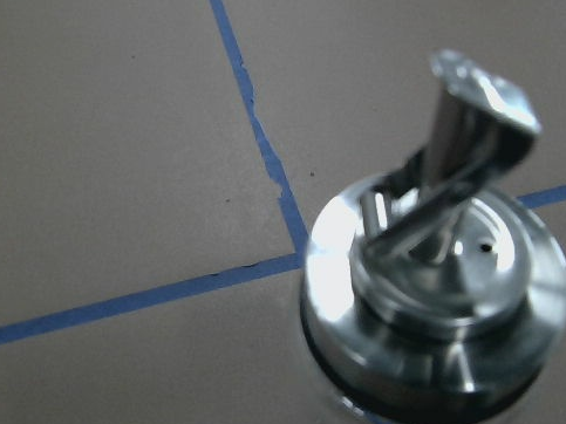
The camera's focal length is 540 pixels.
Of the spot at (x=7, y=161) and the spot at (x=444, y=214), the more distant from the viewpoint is the spot at (x=7, y=161).
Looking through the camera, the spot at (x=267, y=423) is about 24.9 centimeters away.
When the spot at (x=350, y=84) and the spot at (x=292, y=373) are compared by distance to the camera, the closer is the spot at (x=292, y=373).
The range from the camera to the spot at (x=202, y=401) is 25.5 centimeters.
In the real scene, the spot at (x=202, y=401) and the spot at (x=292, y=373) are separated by 4.5 centimeters, point to point.
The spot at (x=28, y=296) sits 28.9 centimeters from the camera.
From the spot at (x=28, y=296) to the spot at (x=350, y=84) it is 24.9 centimeters.
